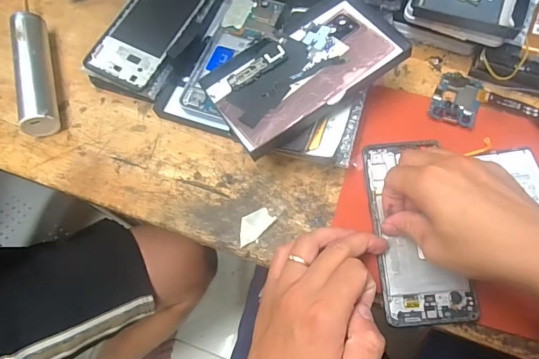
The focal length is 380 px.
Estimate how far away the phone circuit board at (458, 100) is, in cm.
39.6
